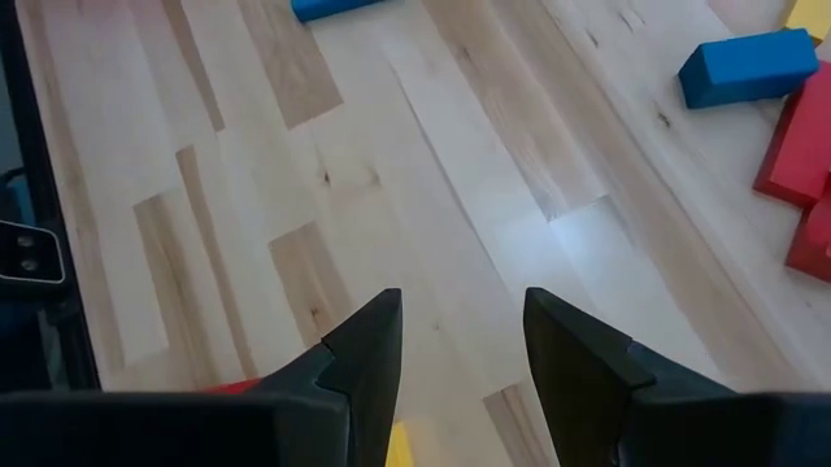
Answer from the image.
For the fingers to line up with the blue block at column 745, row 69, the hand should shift 183 millimetres right.
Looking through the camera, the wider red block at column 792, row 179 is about 244 millimetres away.
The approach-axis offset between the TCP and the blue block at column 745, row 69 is 173 millimetres.
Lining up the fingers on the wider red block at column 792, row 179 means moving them 207 millimetres right and 1 millimetre up.
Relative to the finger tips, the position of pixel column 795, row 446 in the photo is lower.
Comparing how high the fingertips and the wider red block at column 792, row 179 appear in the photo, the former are lower.
